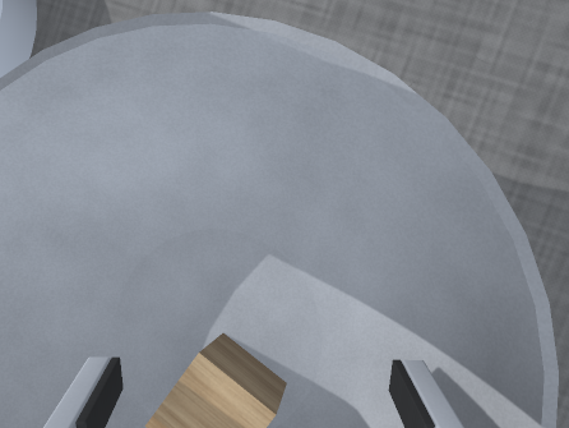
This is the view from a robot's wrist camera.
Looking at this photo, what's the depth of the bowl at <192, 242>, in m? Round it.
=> 0.15 metres or so.
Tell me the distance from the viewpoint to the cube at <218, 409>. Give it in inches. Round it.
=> The camera is 5 inches from the cube at <218, 409>.
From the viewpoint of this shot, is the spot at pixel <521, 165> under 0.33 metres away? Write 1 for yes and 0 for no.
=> 1
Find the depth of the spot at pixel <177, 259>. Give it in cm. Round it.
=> 15 centimetres.
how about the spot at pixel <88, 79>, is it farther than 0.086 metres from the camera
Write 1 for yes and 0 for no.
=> 1
